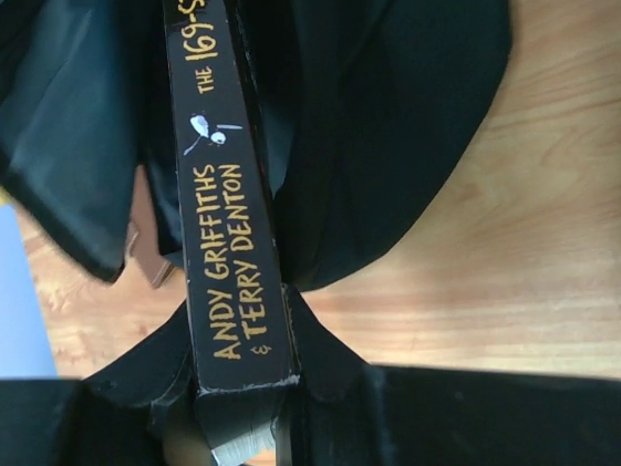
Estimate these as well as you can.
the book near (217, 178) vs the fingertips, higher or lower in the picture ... Higher.
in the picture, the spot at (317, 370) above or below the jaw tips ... Below.
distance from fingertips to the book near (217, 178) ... 6 centimeters.
